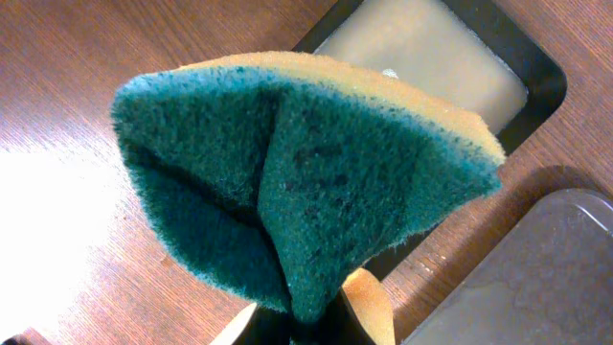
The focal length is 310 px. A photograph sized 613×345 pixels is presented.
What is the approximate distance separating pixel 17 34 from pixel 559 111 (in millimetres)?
525

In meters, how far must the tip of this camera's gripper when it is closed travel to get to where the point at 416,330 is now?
0.26

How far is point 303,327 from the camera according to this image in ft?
0.21

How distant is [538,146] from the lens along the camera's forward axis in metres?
0.29

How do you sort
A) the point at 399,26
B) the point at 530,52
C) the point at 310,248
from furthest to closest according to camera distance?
1. the point at 399,26
2. the point at 530,52
3. the point at 310,248

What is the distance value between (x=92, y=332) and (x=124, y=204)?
137 millimetres

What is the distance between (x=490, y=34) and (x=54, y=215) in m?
0.45

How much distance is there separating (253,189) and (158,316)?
0.32m

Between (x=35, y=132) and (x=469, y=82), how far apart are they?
1.387 ft

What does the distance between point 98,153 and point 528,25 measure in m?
0.43

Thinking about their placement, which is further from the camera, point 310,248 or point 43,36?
point 43,36

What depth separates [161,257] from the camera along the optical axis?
1.008 feet

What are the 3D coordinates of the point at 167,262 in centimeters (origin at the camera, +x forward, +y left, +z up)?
(30.7, 14.0, -8.8)

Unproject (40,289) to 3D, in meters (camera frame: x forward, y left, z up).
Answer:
(0.314, 0.272, -0.119)

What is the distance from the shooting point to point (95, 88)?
11.85 inches

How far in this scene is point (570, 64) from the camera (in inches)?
11.21

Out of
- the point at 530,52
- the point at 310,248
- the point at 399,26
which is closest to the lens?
the point at 310,248

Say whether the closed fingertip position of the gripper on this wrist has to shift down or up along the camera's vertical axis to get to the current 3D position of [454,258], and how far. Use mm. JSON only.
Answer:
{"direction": "down", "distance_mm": 48}

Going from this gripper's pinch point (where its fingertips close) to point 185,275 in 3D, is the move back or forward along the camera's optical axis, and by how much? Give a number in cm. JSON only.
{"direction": "forward", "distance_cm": 21.2}

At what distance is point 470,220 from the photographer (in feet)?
0.97

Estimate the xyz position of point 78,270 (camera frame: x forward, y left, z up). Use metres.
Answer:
(0.311, 0.232, -0.099)

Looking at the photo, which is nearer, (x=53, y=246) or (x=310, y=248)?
(x=310, y=248)

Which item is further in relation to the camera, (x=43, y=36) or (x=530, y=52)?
(x=43, y=36)

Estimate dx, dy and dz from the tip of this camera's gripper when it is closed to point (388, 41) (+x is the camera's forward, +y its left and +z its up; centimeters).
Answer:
(19.2, -7.6, 15.6)

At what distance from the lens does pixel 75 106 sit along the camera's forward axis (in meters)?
0.30

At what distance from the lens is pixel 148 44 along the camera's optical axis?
0.30 m

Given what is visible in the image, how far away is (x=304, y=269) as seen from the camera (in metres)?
0.06
